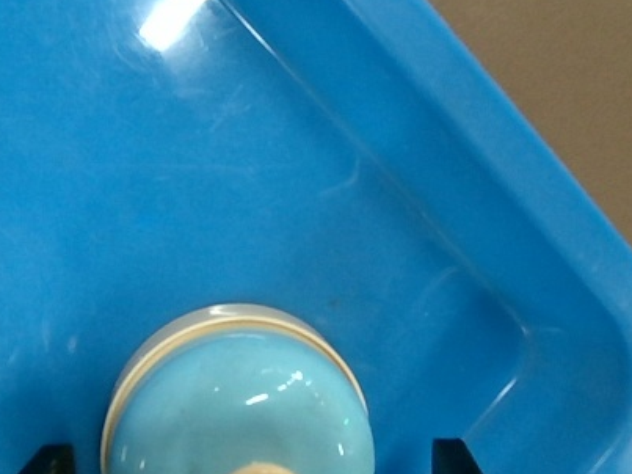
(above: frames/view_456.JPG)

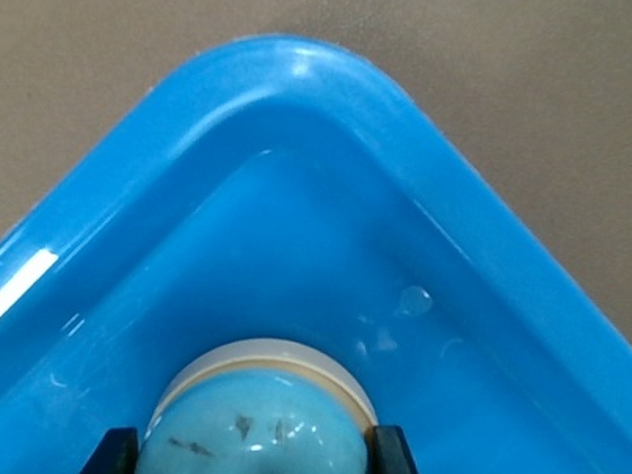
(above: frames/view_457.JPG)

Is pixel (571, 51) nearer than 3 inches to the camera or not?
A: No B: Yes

A

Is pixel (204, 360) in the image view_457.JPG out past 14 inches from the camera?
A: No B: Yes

A

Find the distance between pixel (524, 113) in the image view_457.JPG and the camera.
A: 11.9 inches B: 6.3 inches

B

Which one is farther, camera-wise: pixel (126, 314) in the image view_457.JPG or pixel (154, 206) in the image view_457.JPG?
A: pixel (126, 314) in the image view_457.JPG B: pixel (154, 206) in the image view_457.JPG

A

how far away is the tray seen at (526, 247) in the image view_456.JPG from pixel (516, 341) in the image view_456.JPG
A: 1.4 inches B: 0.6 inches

A

